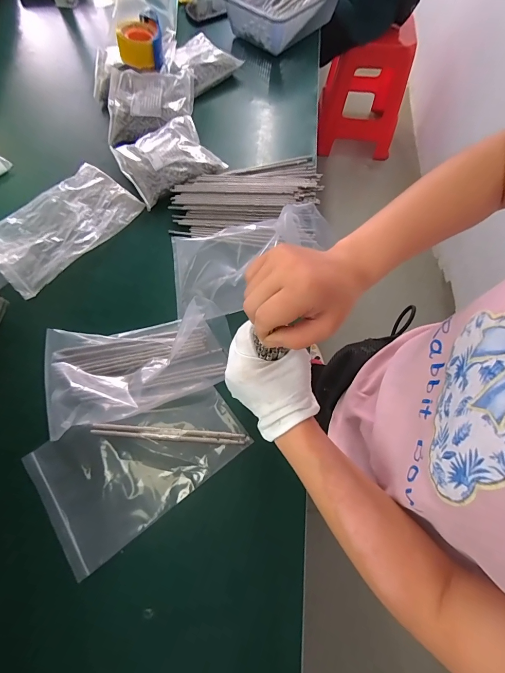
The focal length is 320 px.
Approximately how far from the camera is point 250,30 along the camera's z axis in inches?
31.60

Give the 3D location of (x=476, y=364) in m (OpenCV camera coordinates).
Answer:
(0.151, 0.019, 0.216)

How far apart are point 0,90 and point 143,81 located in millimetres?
504

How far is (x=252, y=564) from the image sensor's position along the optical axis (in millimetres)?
810

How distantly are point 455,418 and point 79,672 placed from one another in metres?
0.71

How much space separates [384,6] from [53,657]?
6.710 feet

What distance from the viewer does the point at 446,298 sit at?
1.41m

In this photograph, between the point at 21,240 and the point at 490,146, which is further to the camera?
the point at 21,240

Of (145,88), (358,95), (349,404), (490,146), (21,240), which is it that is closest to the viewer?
(490,146)

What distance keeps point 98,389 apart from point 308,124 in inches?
29.17

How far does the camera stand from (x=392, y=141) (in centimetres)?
154.8

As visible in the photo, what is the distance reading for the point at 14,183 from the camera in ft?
2.34

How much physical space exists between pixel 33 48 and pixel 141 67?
476mm

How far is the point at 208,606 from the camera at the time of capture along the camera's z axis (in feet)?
2.43

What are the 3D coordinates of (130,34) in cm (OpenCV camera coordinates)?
(-27.3, -67.6, 72.7)

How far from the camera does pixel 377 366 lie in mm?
413

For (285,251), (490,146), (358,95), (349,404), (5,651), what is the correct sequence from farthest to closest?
1. (358,95)
2. (5,651)
3. (349,404)
4. (490,146)
5. (285,251)

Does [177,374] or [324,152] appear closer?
[177,374]

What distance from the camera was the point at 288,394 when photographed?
29.9 cm

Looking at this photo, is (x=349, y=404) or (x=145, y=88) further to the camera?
(x=145, y=88)

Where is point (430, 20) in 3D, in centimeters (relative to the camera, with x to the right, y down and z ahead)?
(66.6, -118.4, 121.5)

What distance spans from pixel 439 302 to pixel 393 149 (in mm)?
791

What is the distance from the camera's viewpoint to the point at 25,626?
0.52 meters
